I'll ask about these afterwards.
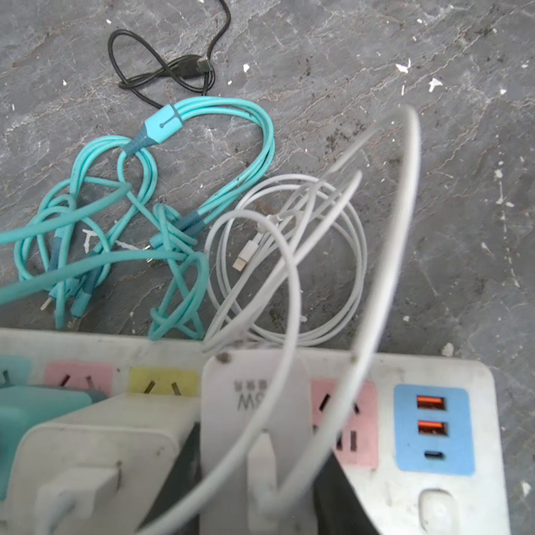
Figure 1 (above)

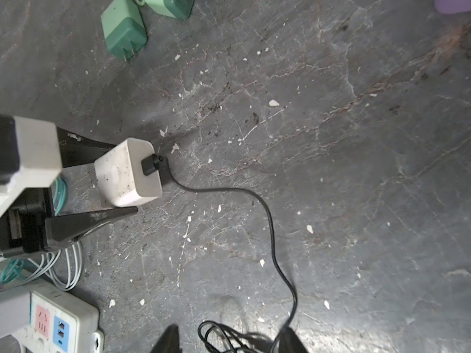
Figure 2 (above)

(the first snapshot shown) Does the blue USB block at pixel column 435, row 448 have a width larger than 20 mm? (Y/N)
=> Y
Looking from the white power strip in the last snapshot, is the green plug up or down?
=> up
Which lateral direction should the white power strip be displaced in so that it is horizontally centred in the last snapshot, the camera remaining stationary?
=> right
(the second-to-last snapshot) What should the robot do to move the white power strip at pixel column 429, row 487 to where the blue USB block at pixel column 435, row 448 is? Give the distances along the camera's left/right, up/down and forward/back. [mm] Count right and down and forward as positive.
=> [+4, -13, +3]
